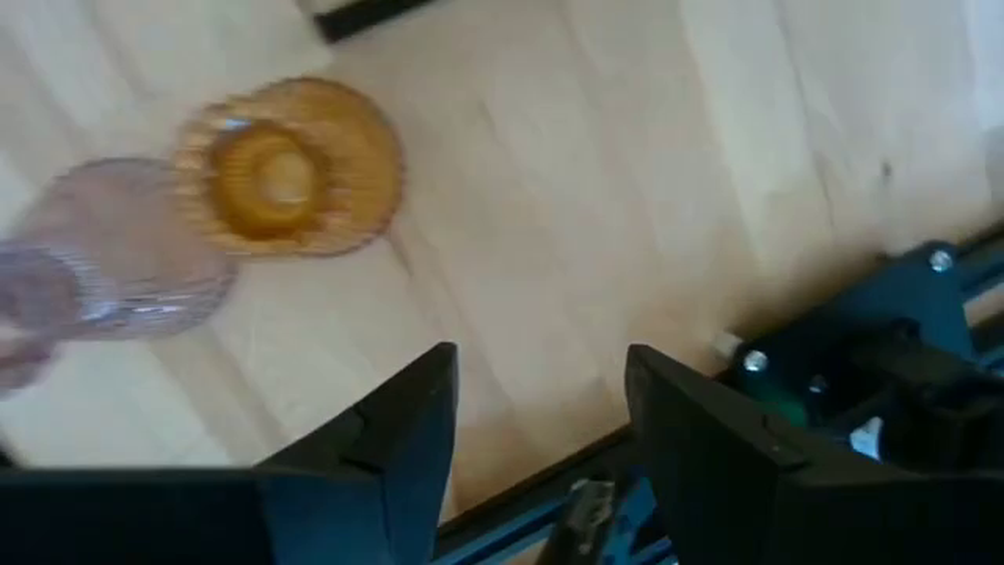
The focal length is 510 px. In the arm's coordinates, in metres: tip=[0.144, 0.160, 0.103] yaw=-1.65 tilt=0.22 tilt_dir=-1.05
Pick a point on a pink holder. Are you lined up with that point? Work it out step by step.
Pink holder: at (109, 269)
Going straight down, the gripper lands at: (474, 259)
Gap right in the picture ≈ -0.119 m
Gap up in the picture ≈ 0.011 m
Picture right, in the arm's axes = (cos(yaw), sin(yaw)) = (cos(-1.65), sin(-1.65)) = (-0.079, -0.997)
Picture up, in the arm's axes = (-sin(yaw), cos(yaw)) = (0.997, -0.079)
Move = gap right × picture right + gap up × picture up = -0.119 × (-0.079, -0.997) + 0.011 × (0.997, -0.079) = (0.020, 0.118) m
Goal = tip + move = (0.144, 0.160) + (0.020, 0.118) = (0.164, 0.278) m
Distance to move = √(0.020² + 0.118²) = 0.120 m
Lined up (within 0.02 m)? 0.120 ≥ 0.02, so no
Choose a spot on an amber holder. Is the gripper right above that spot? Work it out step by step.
Amber holder: at (289, 165)
Going straight down, the gripper lands at: (474, 259)
Gap right in the picture ≈ -0.054 m
Gap up in the picture ≈ 0.042 m
Picture right, in the arm's axes = (cos(yaw), sin(yaw)) = (cos(-1.65), sin(-1.65)) = (-0.079, -0.997)
Picture up, in the arm's axes = (-sin(yaw), cos(yaw)) = (0.997, -0.079)
Move = gap right × picture right + gap up × picture up = -0.054 × (-0.079, -0.997) + 0.042 × (0.997, -0.079) = (0.046, 0.051) m
Goal = tip + move = (0.144, 0.160) + (0.046, 0.051) = (0.190, 0.211) m
Distance to move = √(0.046² + 0.051²) = 0.069 m
Lined up (within 0.02 m)? 0.069 ≥ 0.02, so no
